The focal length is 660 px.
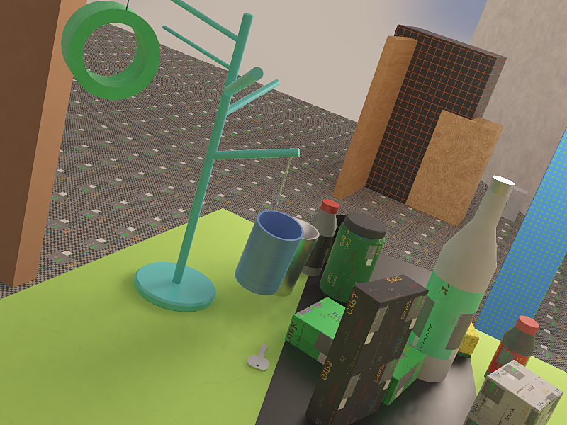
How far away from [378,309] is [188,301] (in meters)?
0.318

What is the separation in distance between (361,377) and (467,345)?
338mm

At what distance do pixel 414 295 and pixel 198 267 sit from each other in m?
0.413

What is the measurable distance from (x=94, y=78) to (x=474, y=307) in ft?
1.898

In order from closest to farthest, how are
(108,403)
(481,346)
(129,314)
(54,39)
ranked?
(108,403) → (129,314) → (481,346) → (54,39)

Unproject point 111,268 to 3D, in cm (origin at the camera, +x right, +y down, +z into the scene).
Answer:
(-25.2, 8.2, 97.0)

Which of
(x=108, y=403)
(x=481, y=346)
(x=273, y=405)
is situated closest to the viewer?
(x=108, y=403)

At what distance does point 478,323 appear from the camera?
8.105 ft

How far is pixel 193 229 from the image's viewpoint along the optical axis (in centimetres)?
92.5

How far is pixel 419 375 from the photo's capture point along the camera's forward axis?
93.7 centimetres

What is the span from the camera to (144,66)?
79.8 cm

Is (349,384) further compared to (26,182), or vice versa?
(26,182)

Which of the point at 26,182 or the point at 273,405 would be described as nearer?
the point at 273,405

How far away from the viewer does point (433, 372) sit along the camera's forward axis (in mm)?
933

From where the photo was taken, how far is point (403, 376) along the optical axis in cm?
85.3

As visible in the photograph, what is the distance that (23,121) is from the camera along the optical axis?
5.815ft

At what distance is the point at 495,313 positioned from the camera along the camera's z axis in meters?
2.435

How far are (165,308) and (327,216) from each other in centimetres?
33.4

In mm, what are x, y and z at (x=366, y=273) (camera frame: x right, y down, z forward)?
(133, 97, 1062)

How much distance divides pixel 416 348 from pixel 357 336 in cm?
23.8

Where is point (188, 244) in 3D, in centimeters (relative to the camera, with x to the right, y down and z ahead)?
(-13.5, 4.6, 93.3)

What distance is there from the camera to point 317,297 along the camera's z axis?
42.33 inches

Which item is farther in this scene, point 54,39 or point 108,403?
point 54,39
